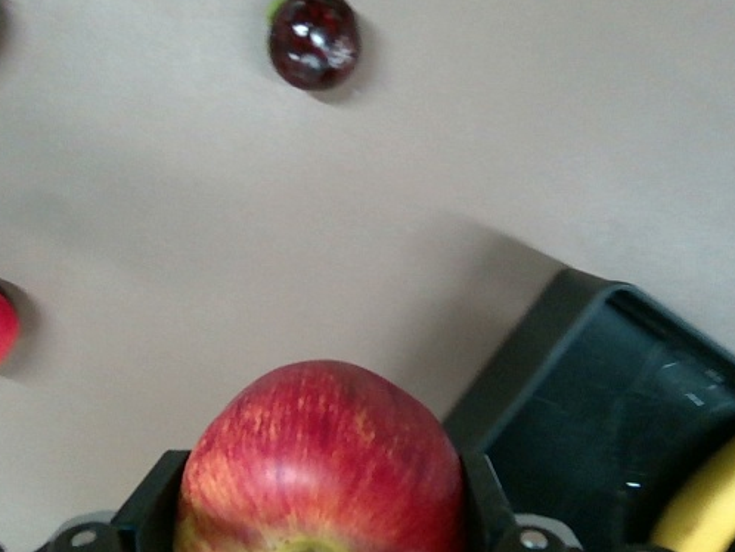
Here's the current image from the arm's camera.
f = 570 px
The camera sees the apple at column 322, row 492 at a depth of 12.1 centimeters.
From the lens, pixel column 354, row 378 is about 14.3 centimeters away.
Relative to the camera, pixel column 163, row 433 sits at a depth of 45.5 centimeters.
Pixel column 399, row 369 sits 43.3 centimeters from the camera.
